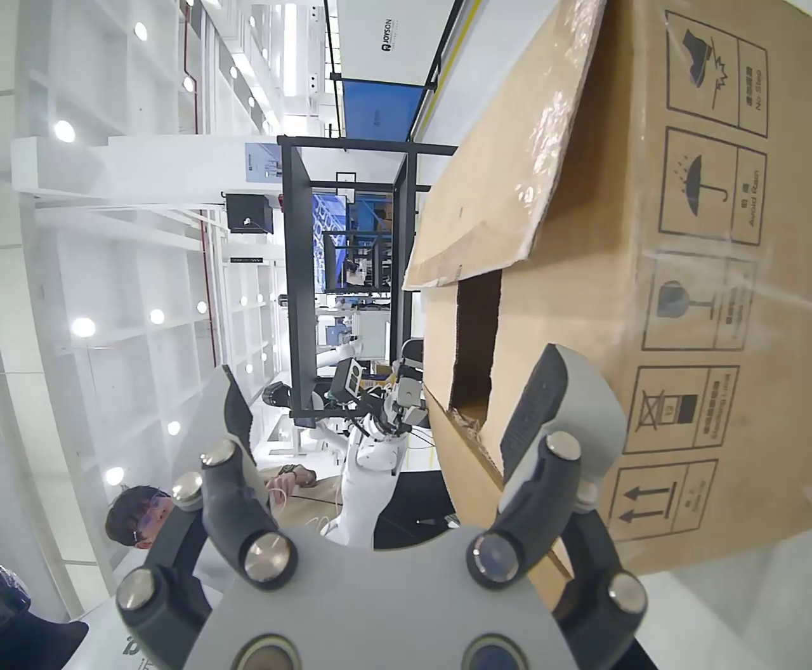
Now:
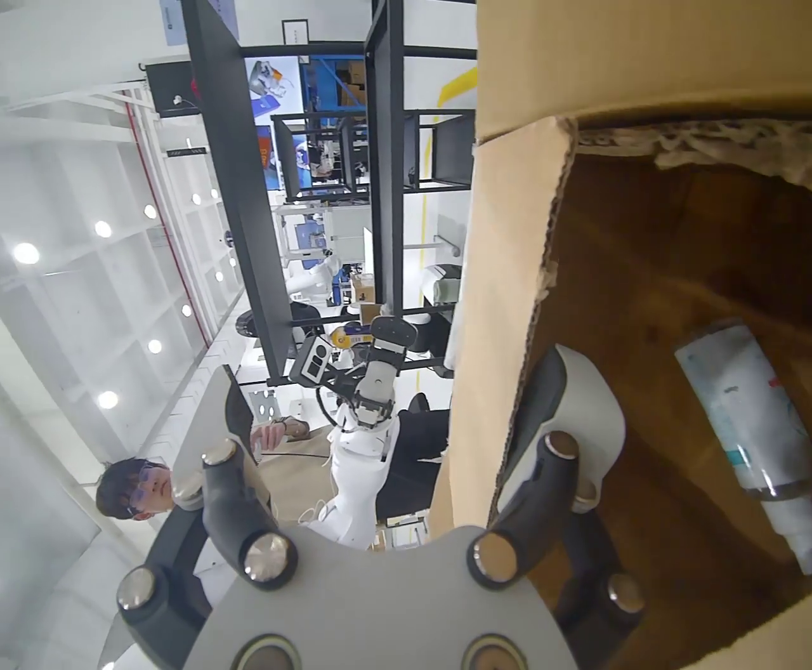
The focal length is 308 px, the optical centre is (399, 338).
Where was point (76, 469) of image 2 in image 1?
[64, 542]
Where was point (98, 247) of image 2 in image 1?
[149, 331]
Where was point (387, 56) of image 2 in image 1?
[405, 191]
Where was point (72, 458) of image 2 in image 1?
[65, 532]
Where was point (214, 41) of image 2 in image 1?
[297, 176]
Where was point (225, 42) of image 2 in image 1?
[303, 178]
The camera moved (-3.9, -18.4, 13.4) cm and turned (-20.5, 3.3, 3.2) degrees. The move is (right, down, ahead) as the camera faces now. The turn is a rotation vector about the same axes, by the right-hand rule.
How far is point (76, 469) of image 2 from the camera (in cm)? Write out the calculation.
Match in image 1: (64, 542)
Lens distortion: too large to triangulate
Depth ≈ 285.8 cm
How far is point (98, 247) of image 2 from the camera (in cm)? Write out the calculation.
Match in image 1: (149, 331)
Lens distortion: too large to triangulate
Depth ≈ 345.4 cm
